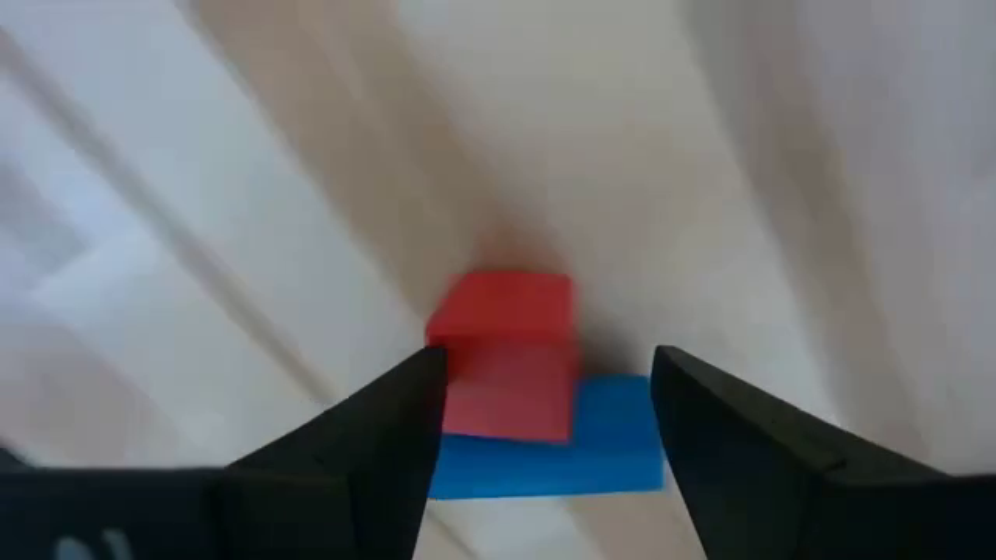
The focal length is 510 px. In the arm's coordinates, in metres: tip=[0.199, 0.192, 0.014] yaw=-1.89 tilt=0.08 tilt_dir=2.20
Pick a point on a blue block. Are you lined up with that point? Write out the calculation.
Blue block: at (599, 444)
Where the gripper would land: (554, 368)
Error right in the picture ≈ 0.011 m
Error up in the picture ≈ -0.020 m
Picture right, in the arm's axes = (cos(yaw), sin(yaw)) = (cos(-1.89), sin(-1.89)) = (-0.314, -0.949)
Picture up, in the arm's axes = (-sin(yaw), cos(yaw)) = (0.949, -0.314)
Move = error right · picture right + error up · picture up = 0.011 · (-0.314, -0.949) + (-0.020) · (0.949, -0.314) = (-0.022, -0.004) m
Goal = tip + move = (0.199, 0.192) + (-0.022, -0.004) = (0.177, 0.188) m
Length of the move = √((-0.022)² + (-0.004)²) = 0.022 m
Lined up (within 0.02 m)? 0.022 ≥ 0.02, so no
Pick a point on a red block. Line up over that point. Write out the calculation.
Red block: at (501, 350)
Where the gripper would land: (554, 368)
Error right in the picture ≈ -0.011 m
Error up in the picture ≈ 0.007 m
Picture right, in the arm's axes = (cos(yaw), sin(yaw)) = (cos(-1.89), sin(-1.89)) = (-0.314, -0.949)
Picture up, in the arm's axes = (-sin(yaw), cos(yaw)) = (0.949, -0.314)
Move = error right · picture right + error up · picture up = -0.011 · (-0.314, -0.949) + 0.007 · (0.949, -0.314) = (0.010, 0.008) m
Goal = tip + move = (0.199, 0.192) + (0.010, 0.008) = (0.209, 0.200) m
Length of the move = √(0.010² + 0.008²) = 0.013 m
Lined up already (within 0.02 m)? 0.013 < 0.02, so yes
